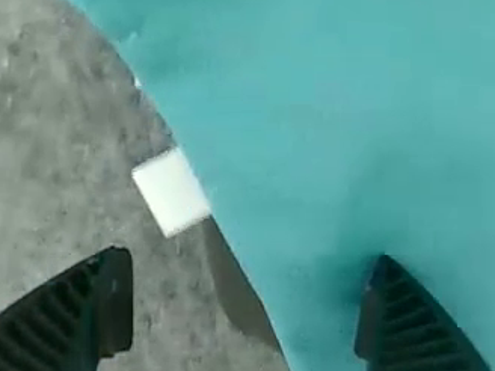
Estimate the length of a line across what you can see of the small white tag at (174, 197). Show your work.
Physical size ≈ 1.9 cm
Edge pixels: (153, 157), (190, 226)
Size in the image = √((190 − 153)² + (226 − 157)²) = 78 px
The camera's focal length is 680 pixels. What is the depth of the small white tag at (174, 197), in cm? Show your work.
Depth = focal length × physical size / size in the image = 680 × 1.9 / 78 = 16.6 cm
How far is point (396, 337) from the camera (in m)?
0.105
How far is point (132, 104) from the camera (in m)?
0.154
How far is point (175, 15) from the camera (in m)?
0.123
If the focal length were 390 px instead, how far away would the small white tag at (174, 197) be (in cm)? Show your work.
Depth = focal length × physical size / size in the image = 390 × 1.9 / 78 = 9.5 cm
